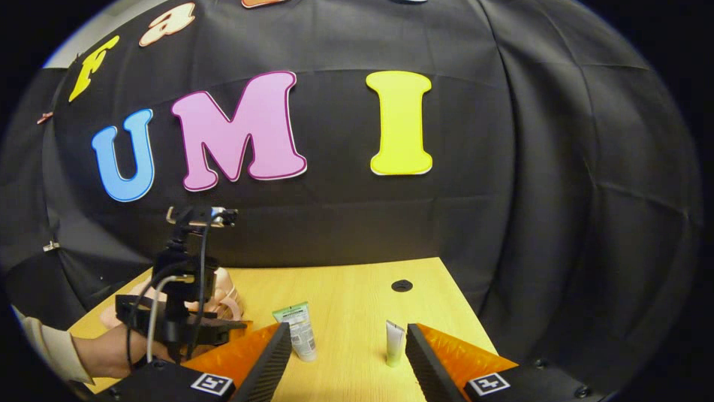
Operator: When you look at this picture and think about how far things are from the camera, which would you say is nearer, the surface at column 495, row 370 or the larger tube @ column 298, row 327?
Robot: the surface at column 495, row 370
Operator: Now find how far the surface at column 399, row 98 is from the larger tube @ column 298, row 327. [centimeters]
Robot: 60.0cm
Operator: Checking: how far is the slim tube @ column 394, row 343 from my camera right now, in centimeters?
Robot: 29.2cm
